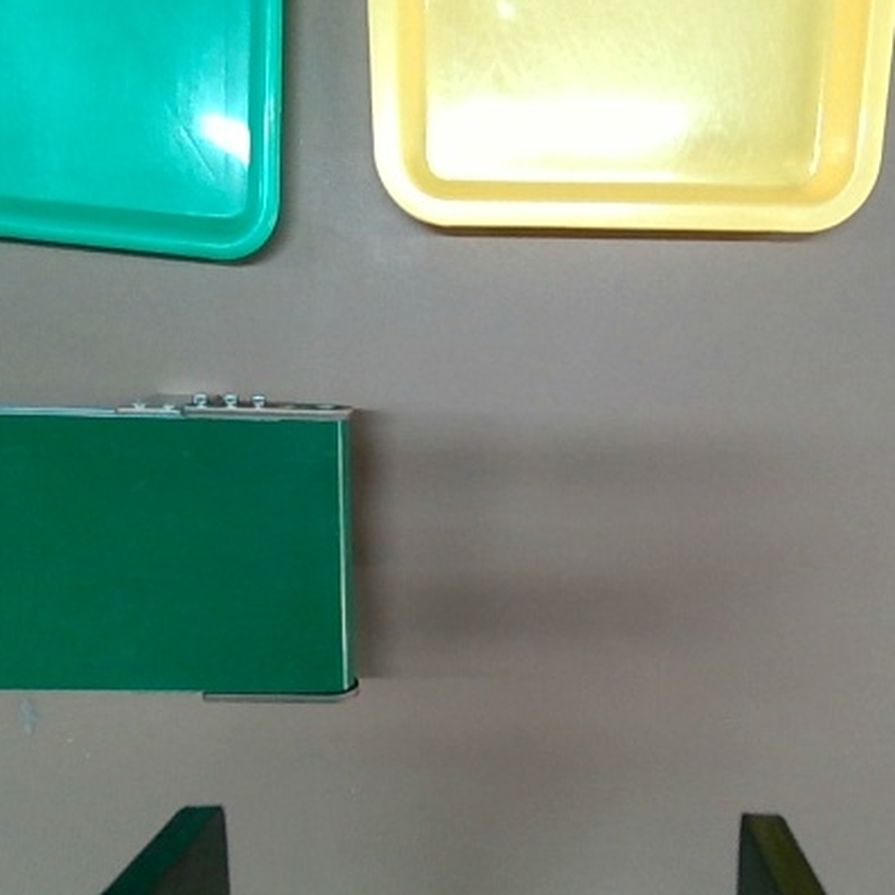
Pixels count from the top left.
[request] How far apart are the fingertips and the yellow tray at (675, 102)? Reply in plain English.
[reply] My estimate: 0.422m.
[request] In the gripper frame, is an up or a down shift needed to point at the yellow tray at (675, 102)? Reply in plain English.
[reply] Move up.
